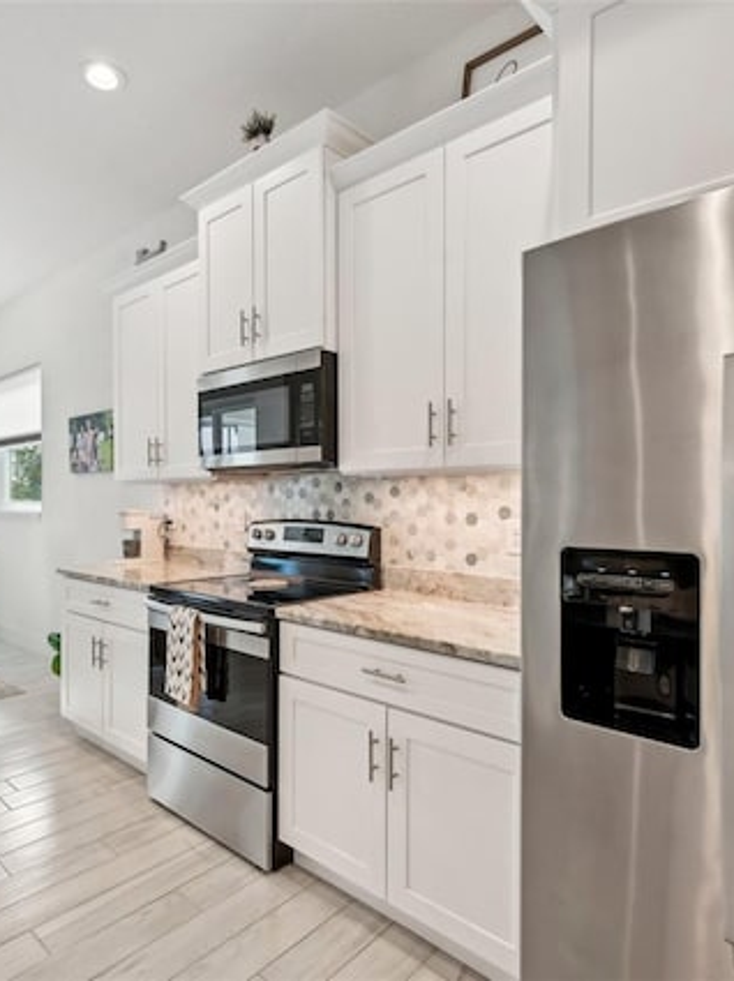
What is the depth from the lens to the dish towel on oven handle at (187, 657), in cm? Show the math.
Opposite edges: (188, 606), (184, 708)
Real size across the view ≈ 38.5 cm
Size in the image = sqrt((188 - 184)^2 + (708 - 606)^2) = 102 px
Focal length ≈ 640 px
Distance from the camera = focal length * real size / size in the image = 640 * 38.5 / 102 = 241.6 cm
